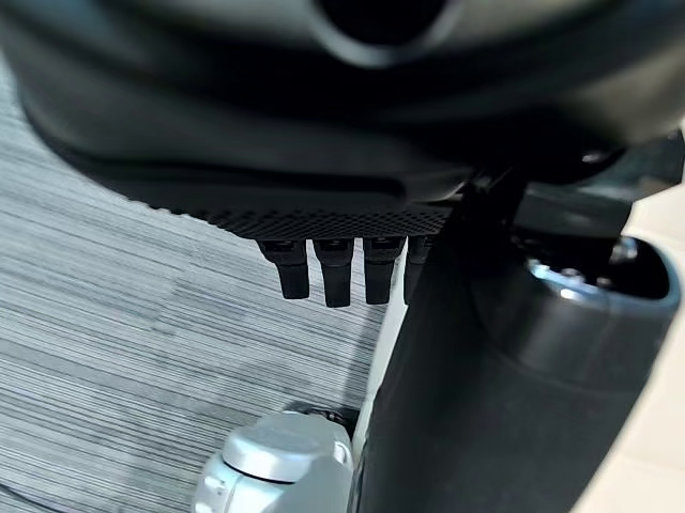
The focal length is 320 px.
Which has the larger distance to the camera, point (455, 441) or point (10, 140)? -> point (10, 140)
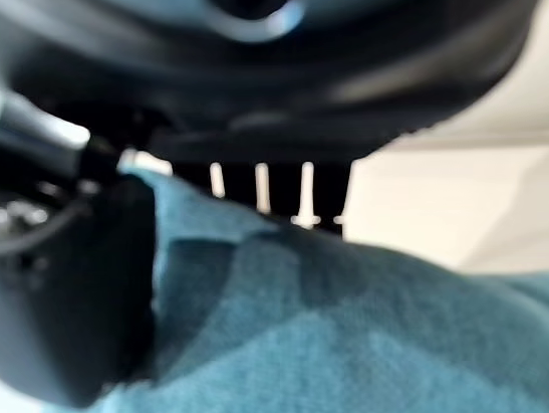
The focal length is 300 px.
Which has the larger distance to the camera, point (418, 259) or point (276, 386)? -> point (418, 259)
